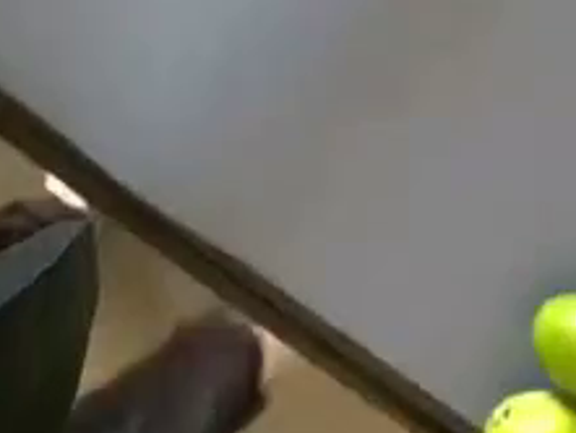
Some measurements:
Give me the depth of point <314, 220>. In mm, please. 328 millimeters or so.
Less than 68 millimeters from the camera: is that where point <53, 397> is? no
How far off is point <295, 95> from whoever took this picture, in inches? It's 12 inches away.
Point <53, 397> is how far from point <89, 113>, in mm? Looks like 250 millimeters.
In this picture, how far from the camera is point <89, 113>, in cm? It's about 33 centimeters away.
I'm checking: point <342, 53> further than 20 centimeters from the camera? yes
